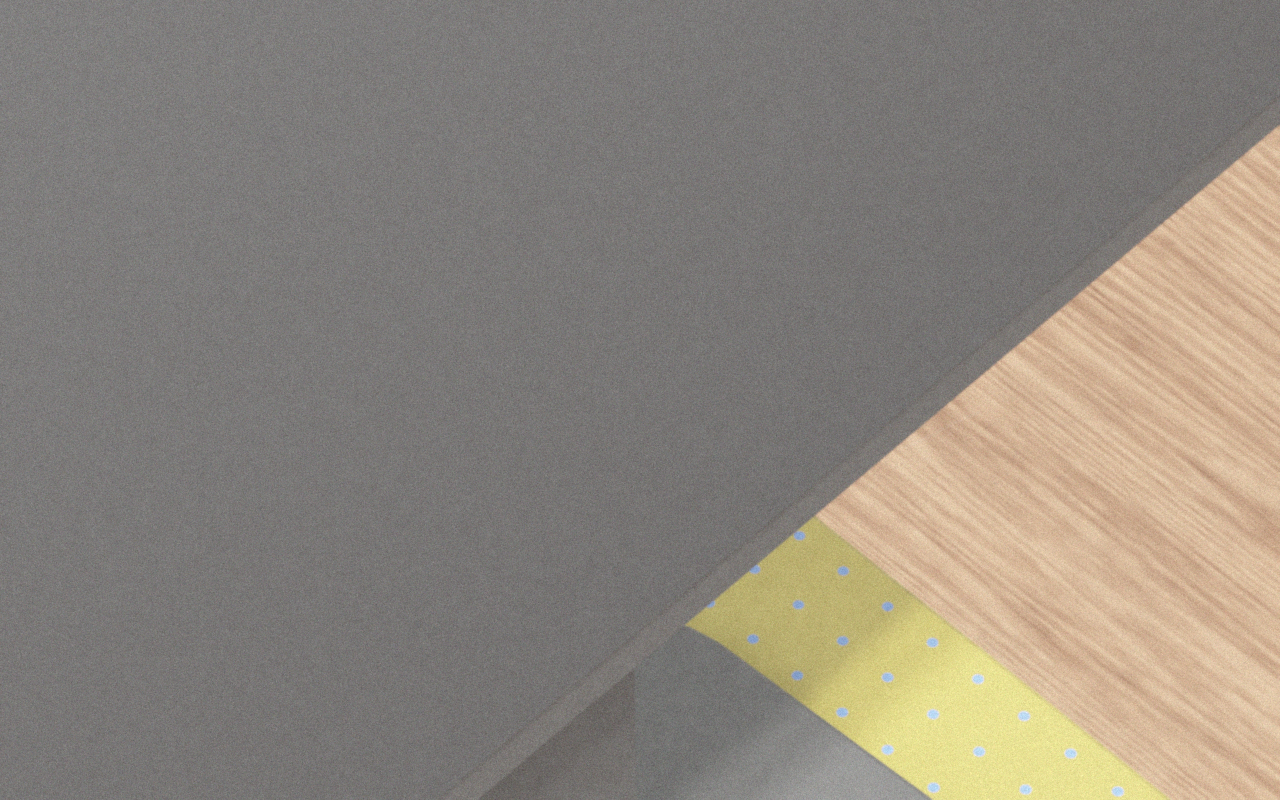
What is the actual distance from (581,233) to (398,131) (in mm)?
67

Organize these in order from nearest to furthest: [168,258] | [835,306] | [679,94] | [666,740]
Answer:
[168,258] → [679,94] → [835,306] → [666,740]

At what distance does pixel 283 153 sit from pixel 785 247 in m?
0.160

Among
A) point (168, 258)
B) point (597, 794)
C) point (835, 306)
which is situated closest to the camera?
point (168, 258)

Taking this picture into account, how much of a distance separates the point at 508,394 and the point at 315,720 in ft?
0.216

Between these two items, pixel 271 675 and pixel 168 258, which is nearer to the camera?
pixel 168 258

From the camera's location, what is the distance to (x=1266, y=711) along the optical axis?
2.138 meters

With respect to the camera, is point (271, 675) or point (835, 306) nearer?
point (271, 675)

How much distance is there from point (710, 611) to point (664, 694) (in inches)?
1.35

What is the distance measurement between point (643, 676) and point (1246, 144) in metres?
0.186

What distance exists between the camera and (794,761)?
1.077m

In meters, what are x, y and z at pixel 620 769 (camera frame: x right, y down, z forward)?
(-0.004, 0.073, 0.970)

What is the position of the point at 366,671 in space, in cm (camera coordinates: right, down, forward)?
(-4.7, 4.7, 85.0)

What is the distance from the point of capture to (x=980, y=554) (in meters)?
2.197

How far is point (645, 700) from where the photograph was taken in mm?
1088

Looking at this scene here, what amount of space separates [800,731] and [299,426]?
314 mm

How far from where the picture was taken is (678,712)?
1086mm

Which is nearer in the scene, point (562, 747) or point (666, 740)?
point (562, 747)

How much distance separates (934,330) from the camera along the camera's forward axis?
947 mm

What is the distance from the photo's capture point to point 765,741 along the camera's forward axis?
1.081 metres

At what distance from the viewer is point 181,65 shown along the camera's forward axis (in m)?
0.712

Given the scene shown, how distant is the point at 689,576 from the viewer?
3.031ft

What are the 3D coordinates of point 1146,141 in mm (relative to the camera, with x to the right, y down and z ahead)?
(100, -51, 973)
